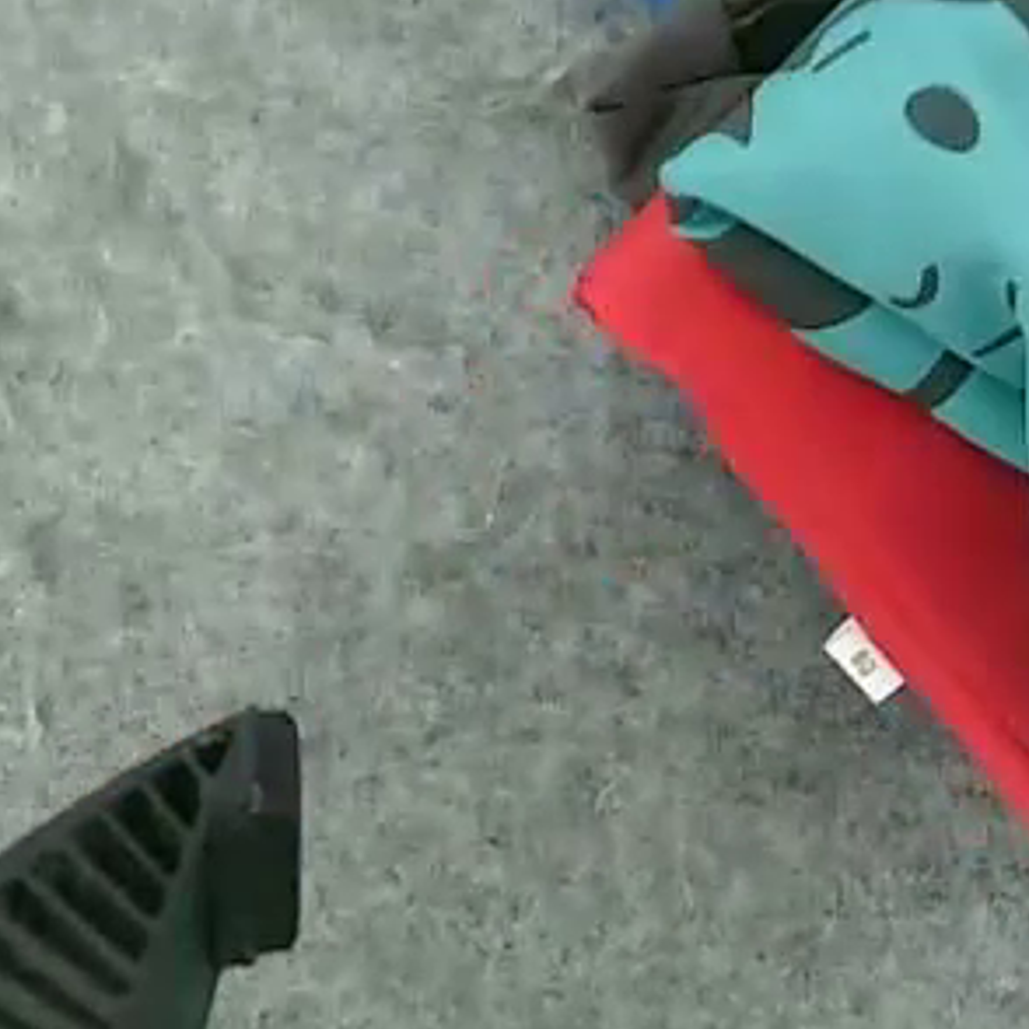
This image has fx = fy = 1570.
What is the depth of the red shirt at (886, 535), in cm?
23.1
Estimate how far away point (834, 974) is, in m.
0.299
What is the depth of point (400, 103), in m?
0.286
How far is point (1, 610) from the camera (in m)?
0.283
